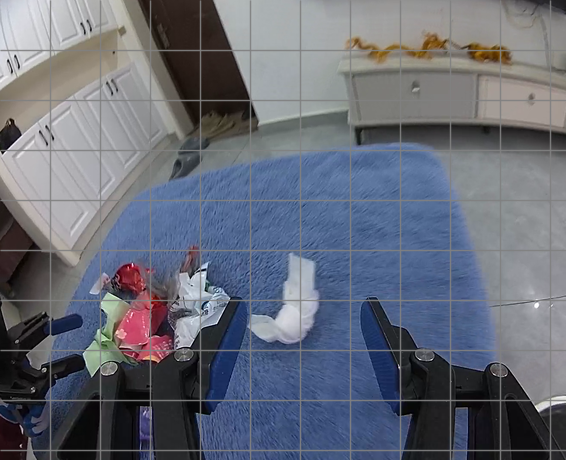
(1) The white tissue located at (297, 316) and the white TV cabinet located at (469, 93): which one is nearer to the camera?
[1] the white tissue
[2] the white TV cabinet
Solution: [1] the white tissue
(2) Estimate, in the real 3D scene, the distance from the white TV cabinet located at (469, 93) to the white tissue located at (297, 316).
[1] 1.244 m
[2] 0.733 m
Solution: [1] 1.244 m
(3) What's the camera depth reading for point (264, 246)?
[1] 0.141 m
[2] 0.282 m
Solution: [2] 0.282 m
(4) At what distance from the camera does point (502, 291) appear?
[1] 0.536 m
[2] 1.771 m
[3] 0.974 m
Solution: [1] 0.536 m
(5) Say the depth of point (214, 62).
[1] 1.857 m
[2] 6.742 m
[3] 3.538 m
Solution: [1] 1.857 m
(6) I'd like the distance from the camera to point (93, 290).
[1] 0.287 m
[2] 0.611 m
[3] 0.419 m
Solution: [1] 0.287 m
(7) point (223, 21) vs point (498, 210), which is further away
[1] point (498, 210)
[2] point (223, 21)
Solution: [2] point (223, 21)
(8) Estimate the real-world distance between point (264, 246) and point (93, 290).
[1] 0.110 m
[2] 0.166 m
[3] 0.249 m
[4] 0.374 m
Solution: [3] 0.249 m
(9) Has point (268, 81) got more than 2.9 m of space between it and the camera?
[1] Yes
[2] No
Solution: [2] No
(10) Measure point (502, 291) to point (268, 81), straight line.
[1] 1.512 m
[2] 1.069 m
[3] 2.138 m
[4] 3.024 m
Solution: [1] 1.512 m
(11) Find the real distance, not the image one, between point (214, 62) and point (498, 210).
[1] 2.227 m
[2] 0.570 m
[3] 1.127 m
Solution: [1] 2.227 m
